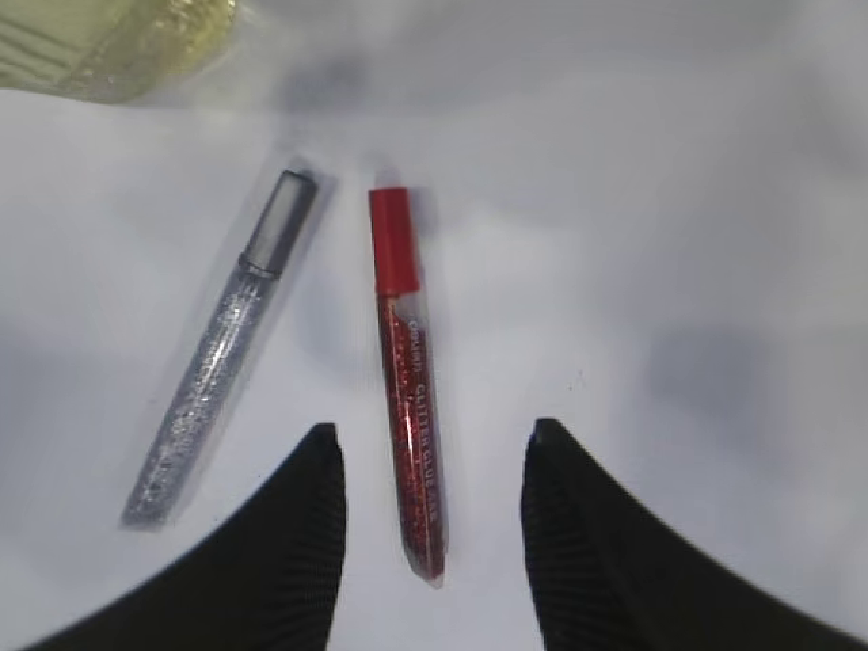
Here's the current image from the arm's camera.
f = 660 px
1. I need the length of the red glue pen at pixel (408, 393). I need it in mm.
126 mm
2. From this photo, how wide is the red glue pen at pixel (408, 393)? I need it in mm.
15 mm
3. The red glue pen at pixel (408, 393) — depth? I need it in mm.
205 mm
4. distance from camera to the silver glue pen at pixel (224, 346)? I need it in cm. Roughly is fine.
21 cm
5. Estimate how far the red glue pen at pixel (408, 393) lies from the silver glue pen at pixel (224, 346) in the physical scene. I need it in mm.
59 mm
